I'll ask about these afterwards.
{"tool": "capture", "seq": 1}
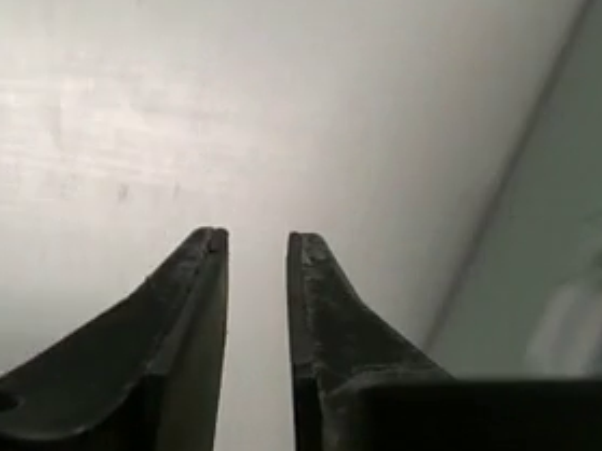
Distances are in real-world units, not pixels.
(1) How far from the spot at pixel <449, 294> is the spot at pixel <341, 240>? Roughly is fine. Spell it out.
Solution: fifty millimetres
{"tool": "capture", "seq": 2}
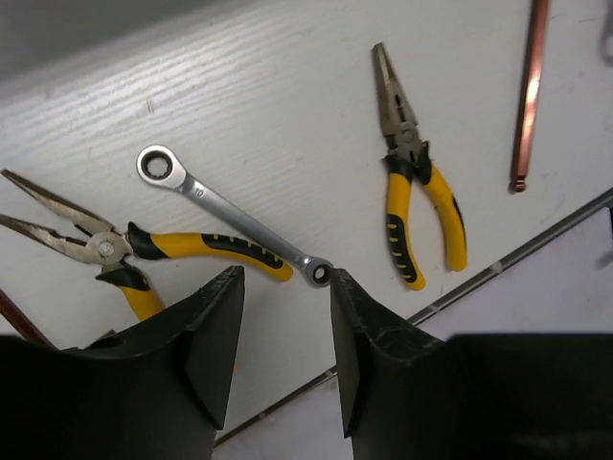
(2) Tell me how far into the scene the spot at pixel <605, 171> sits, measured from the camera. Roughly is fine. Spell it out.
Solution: three hundred twenty-six millimetres
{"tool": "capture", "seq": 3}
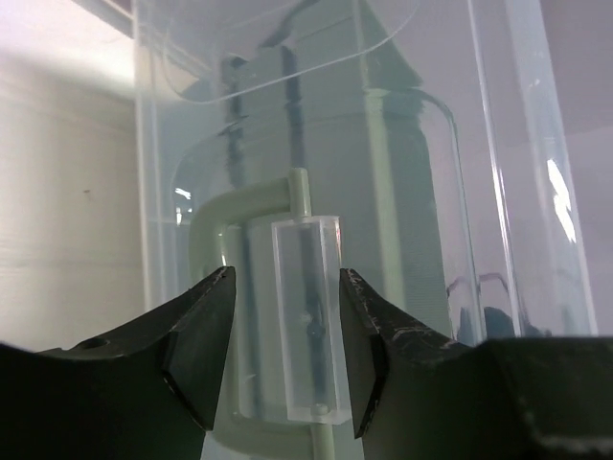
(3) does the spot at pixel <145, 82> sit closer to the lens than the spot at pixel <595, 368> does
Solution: no
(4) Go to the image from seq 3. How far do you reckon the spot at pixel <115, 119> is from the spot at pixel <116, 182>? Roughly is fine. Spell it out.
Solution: fifty-nine millimetres
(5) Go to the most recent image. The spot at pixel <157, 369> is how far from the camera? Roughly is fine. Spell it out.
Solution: seventy-two millimetres
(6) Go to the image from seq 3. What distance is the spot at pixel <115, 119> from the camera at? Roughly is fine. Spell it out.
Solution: three hundred forty-one millimetres
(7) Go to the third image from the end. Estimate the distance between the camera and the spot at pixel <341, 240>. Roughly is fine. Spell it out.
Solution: three hundred sixteen millimetres
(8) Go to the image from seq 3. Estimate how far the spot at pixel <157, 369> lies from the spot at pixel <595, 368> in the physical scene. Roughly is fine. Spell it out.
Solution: sixty-seven millimetres
